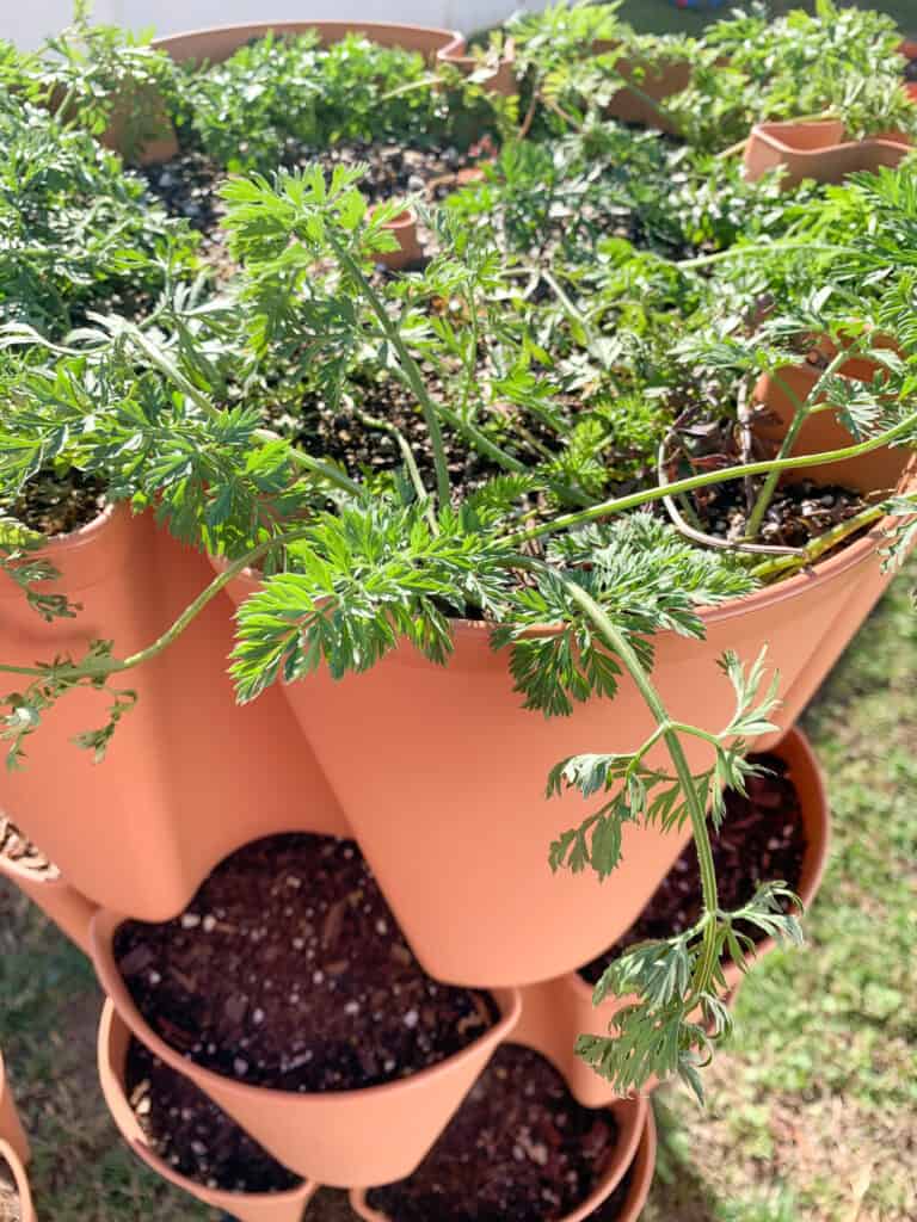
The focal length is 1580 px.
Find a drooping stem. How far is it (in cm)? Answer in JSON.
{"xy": [674, 752], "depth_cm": 45.3}
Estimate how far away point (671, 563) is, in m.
0.489
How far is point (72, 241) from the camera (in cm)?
61.0
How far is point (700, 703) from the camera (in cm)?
52.8
